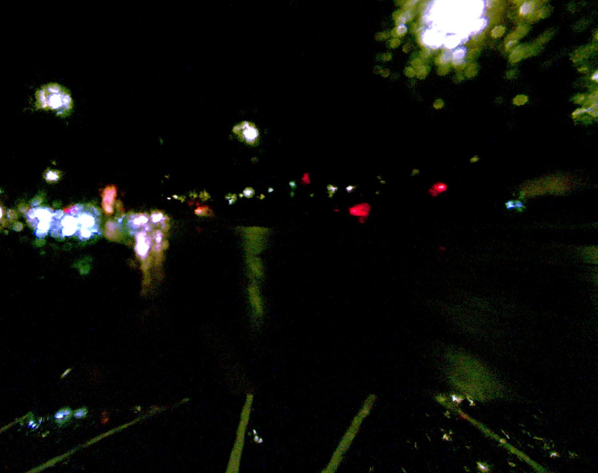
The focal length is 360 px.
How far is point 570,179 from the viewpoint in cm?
7878

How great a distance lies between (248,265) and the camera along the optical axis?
32.9 ft

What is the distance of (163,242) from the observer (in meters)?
16.5

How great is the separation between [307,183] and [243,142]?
2448 centimetres

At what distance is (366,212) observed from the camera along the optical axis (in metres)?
26.1

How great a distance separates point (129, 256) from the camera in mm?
12174

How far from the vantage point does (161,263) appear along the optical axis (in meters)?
10.8

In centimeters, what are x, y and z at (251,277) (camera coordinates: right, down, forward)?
(-117, 93, 834)

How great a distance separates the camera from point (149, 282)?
26.6ft

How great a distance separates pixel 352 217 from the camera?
87.8 feet

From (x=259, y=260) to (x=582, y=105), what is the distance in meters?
78.3

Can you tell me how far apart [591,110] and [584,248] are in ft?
247

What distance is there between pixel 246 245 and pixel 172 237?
242 inches

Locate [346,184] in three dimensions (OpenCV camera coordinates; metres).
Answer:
(2.85, -3.39, 24.10)

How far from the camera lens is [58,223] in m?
25.8

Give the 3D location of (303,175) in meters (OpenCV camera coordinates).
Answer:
(0.06, -3.62, 21.86)
